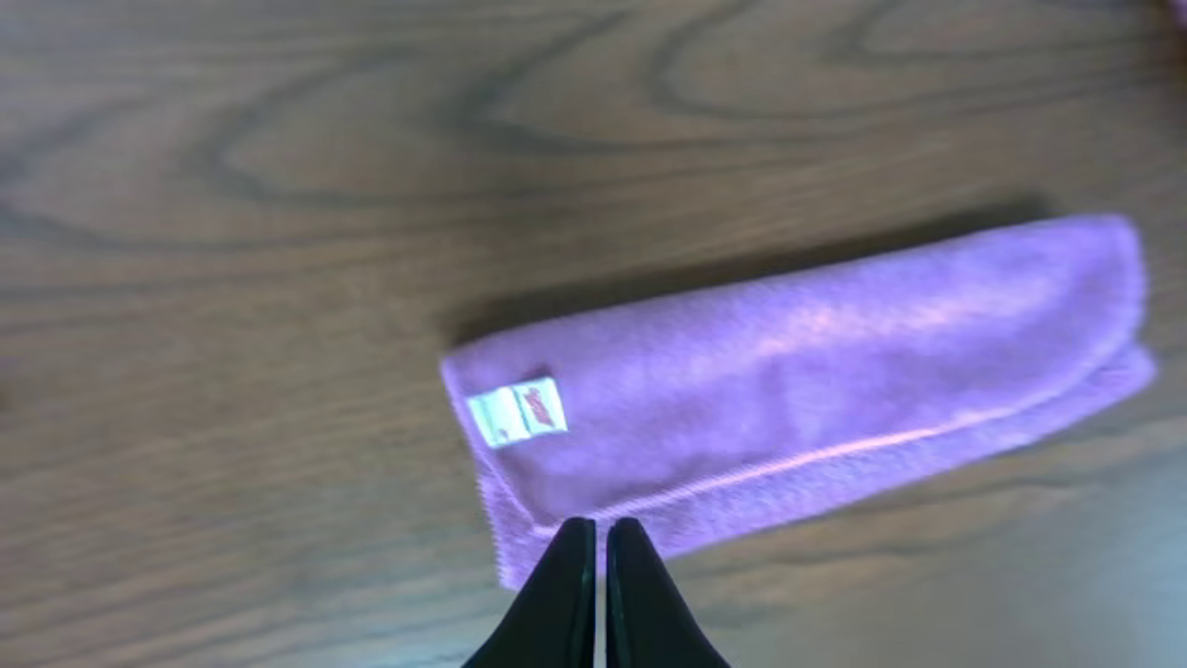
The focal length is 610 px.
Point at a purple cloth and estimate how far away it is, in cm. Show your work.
Location: (772, 396)
Opposite edges: (477, 465), (1135, 331)
Apparent size = √((1135 - 477)² + (465 - 331)²) = 672 px
Real size ≈ 29.9 cm
Depth = focal length × real size / apparent size = 610 × 29.9 / 672 = 27.1 cm
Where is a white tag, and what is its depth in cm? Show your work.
Location: (516, 414)
Opposite edges: (476, 423), (559, 402)
Apparent size = √((559 - 476)² + (423 - 402)²) = 86 px
Real size ≈ 3.2 cm
Depth = focal length × real size / apparent size = 610 × 3.2 / 86 = 22.7 cm
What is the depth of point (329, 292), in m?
0.253
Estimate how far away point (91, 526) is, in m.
0.226
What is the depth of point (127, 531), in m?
0.227
